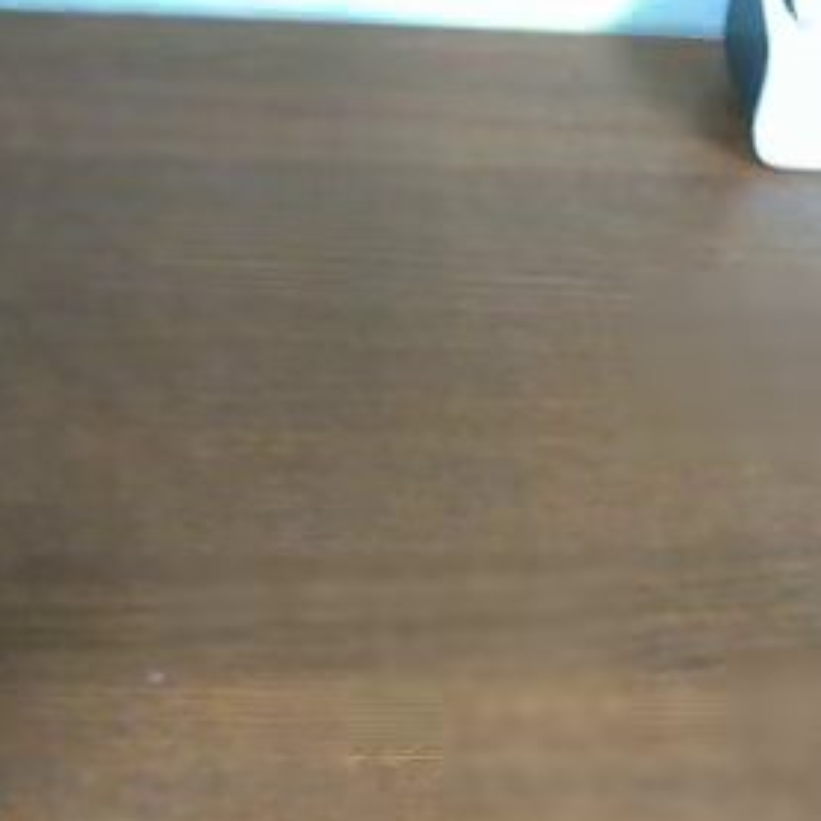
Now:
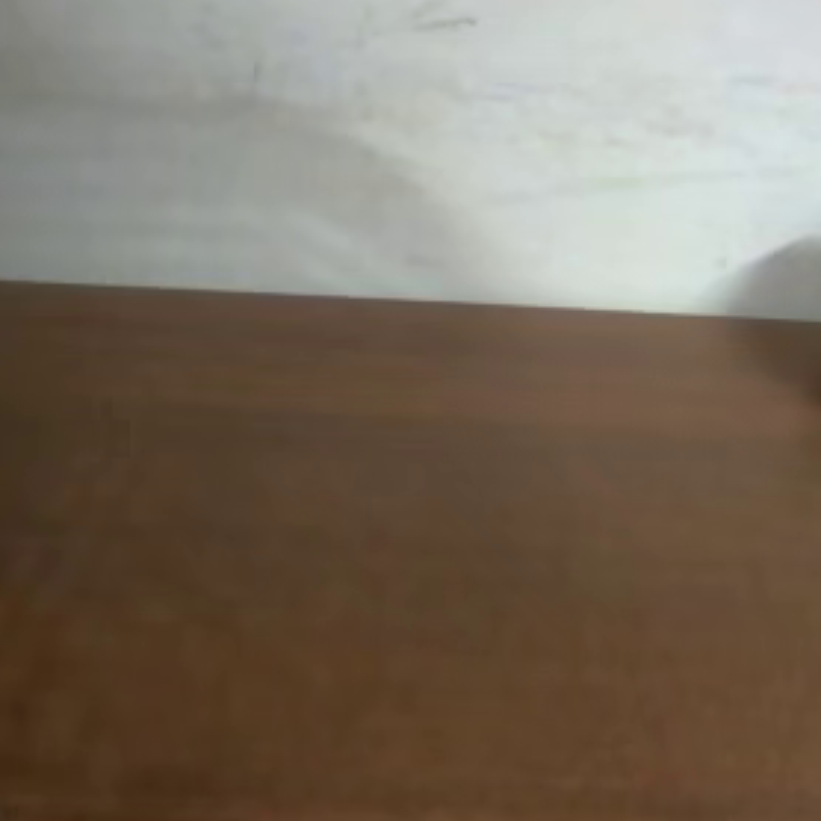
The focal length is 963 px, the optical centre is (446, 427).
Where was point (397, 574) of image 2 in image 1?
[275, 345]
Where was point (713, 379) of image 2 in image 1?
[597, 111]
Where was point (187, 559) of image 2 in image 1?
[61, 339]
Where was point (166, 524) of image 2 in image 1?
[35, 300]
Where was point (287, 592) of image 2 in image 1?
[167, 370]
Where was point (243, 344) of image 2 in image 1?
[96, 77]
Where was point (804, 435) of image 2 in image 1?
[683, 176]
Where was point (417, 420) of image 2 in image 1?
[291, 169]
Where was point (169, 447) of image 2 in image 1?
[28, 209]
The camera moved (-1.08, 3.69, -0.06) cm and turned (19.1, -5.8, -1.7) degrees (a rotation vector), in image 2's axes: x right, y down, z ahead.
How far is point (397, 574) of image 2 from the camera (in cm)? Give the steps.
In image 1: (275, 345)
Lens distortion: small
Without the rotation = (275, 345) rotated by (-19.1, 5.8, 1.7) degrees = (369, 667)
Shift in y = 667 − 574 = 93 px
Pixels from centre = 667 − 427 = 240 px
Depth = (focal length × move down − pixels from centre × move ahead) / shift = (963 × 3.69 − 240 × (-0.06)) / 93 = (3553.47 − (-14.4)) / 93 = 3567.87 / 93 = 38.4 cm
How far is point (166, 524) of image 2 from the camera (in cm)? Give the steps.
In image 1: (35, 300)
Lens distortion: small
Without the rotation = (35, 300) rotated by (-19.1, 5.8, 1.7) degrees = (142, 613)
Shift in y = 613 − 524 = 89 px
Pixels from centre = 613 − 427 = 186 px
Depth = (focal length × move down − pixels from centre × move ahead) / shift = (963 × 3.69 − 186 × (-0.06)) / 89 = (3553.47 − (-11.16)) / 89 = 3564.63 / 89 = 40.1 cm
